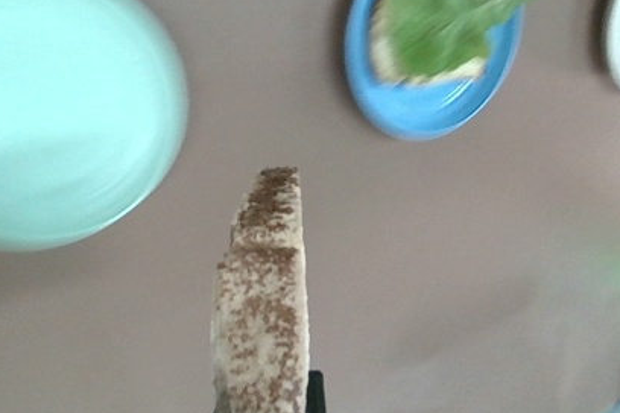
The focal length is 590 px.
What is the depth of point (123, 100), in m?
0.447
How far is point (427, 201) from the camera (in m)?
0.654
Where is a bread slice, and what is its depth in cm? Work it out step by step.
Pixel: (259, 324)
Edge pixels: (213, 354), (307, 354)
Span in pixels = 307 - 213 = 94 px
Real span ≈ 2.0 cm
Distance from the camera = focal length × real span / span in pixels = 590 × 2.0 / 94 = 12.6 cm
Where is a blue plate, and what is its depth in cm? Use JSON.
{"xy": [404, 111], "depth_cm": 58.0}
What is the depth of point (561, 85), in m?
0.692
